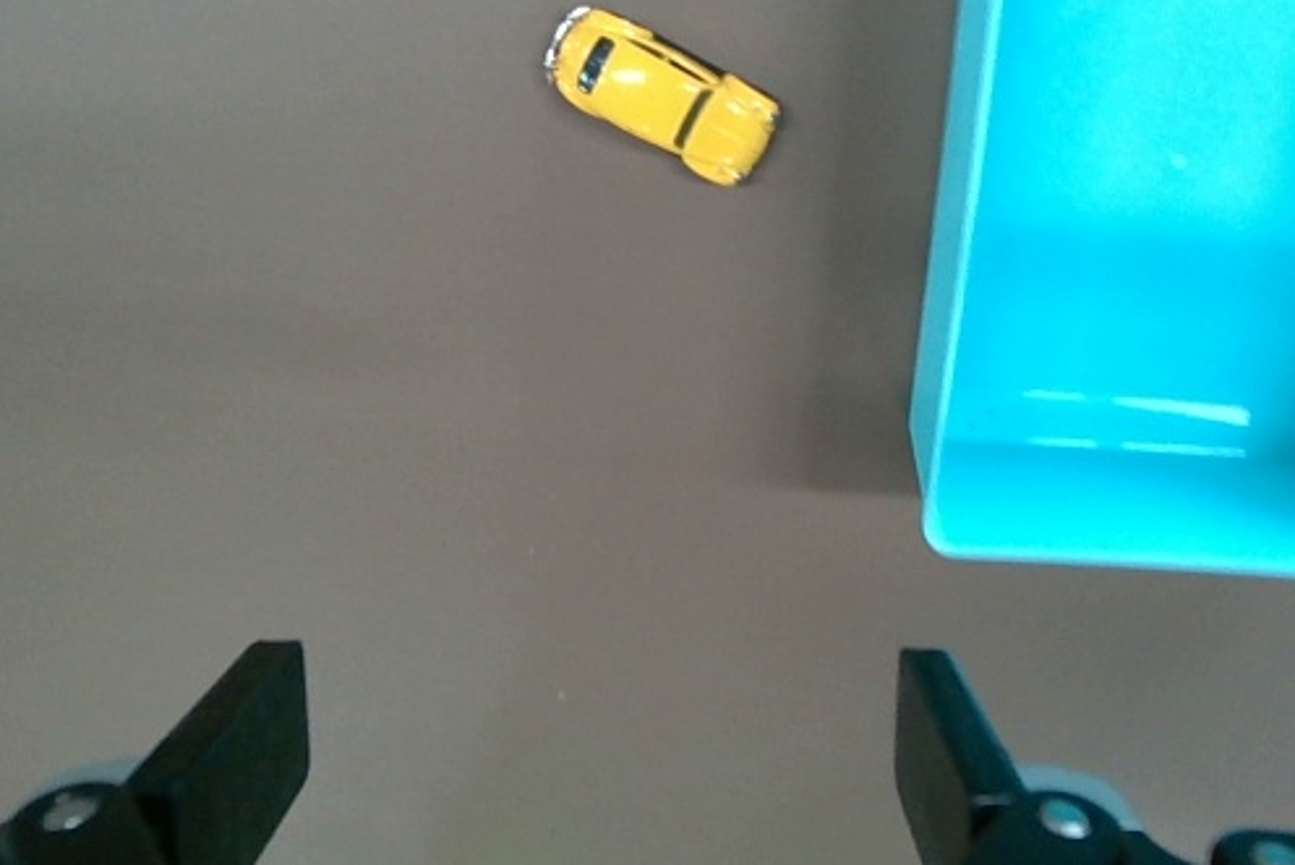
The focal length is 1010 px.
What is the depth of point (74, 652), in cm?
59.4
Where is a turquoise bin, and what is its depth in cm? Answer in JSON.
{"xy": [1212, 325], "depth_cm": 50.4}
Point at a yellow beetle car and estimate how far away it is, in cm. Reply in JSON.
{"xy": [633, 79], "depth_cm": 45.1}
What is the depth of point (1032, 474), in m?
0.493
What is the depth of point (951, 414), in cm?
52.5
